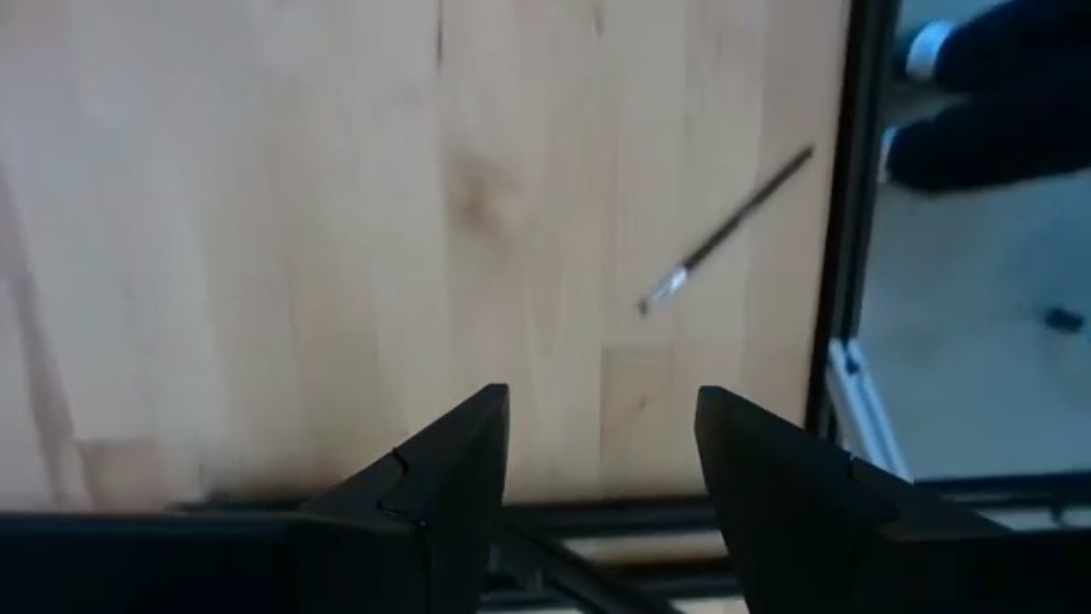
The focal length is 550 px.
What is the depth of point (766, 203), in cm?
33.6
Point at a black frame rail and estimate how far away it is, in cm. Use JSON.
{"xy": [836, 254], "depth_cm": 34.8}
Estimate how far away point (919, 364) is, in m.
1.295
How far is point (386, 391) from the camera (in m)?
0.347
